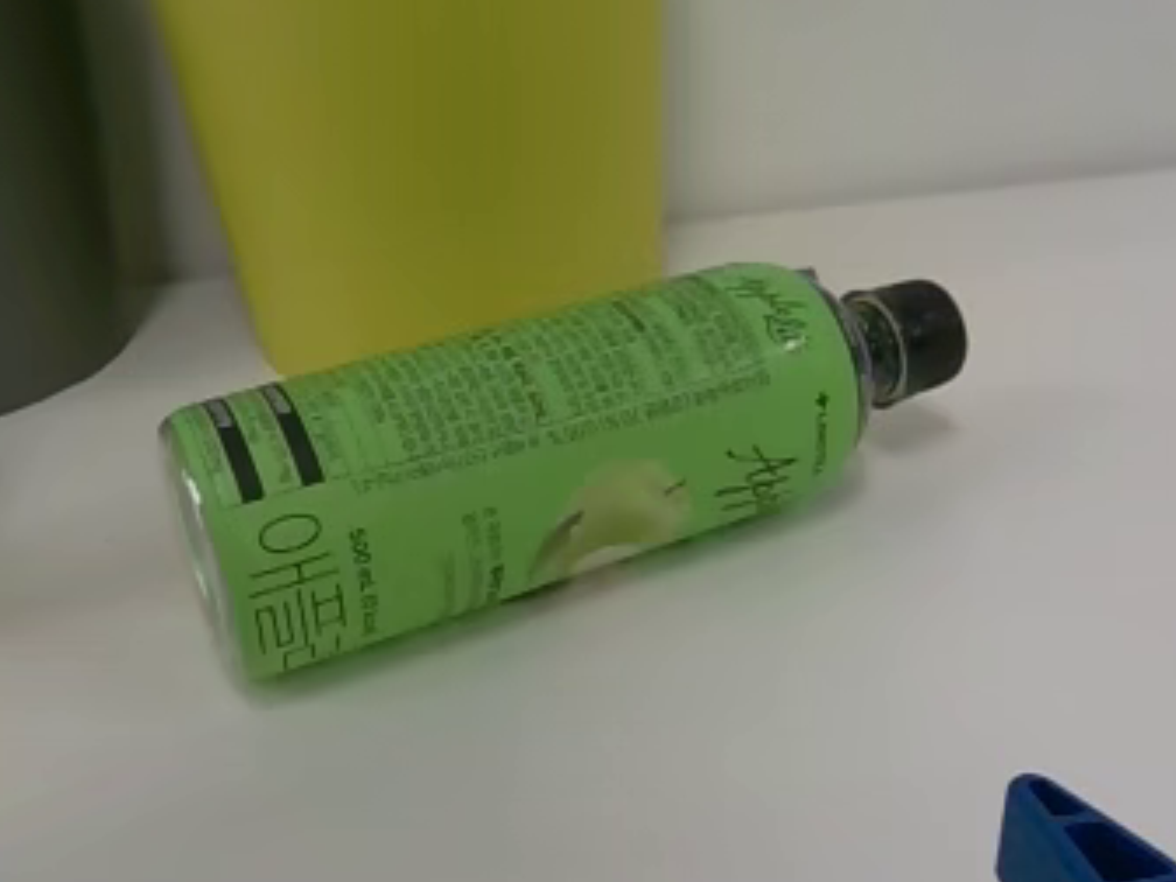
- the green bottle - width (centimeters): 6.0
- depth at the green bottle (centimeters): 28.9
